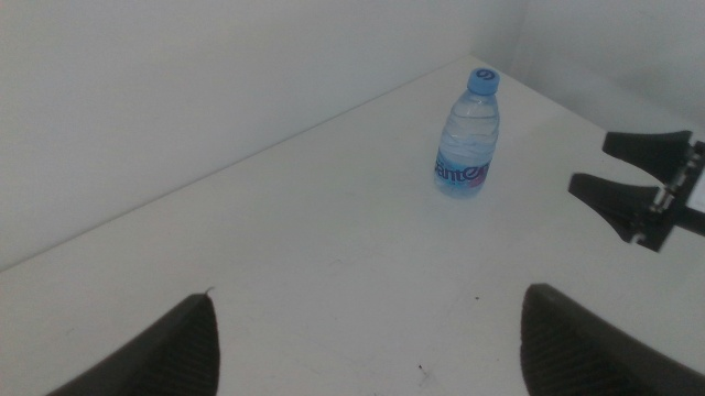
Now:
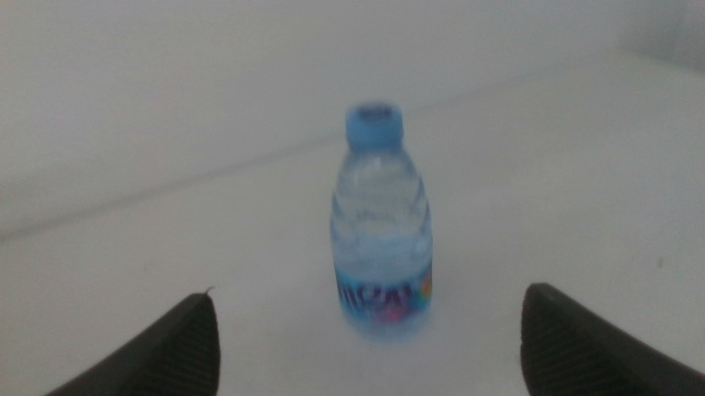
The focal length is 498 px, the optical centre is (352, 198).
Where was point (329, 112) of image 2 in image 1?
[222, 150]
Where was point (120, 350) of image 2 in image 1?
on the gripper
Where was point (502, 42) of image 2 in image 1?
[373, 67]
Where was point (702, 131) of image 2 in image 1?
[524, 156]
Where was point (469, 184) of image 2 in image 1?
[348, 219]
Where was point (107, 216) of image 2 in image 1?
[22, 278]
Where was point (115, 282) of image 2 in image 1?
[49, 353]
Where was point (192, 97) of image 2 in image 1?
[90, 163]
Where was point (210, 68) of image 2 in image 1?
[105, 137]
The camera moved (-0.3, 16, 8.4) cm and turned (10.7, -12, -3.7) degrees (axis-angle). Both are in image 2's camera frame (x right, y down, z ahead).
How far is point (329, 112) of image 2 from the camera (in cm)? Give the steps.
Same point in image 1: (222, 150)
Lens distortion: small
Without the rotation = (222, 150) rotated by (-10.7, 12, 3.7) degrees = (330, 239)
Disparity in y = 239 - 112 = 127 px
Pixels from centre = 239 - 198 = 41 px
Depth = (focal length × move down - pixels from centre × move ahead) / disparity = (498 × 16 - 41 × 8.4) / 127 = (7968 - 344.4) / 127 = 7623.6 / 127 = 60.0 cm
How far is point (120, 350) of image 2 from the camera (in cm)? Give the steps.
Same point in image 1: it moves with the camera, so can't triangulate
Depth ≈ 9.2 cm
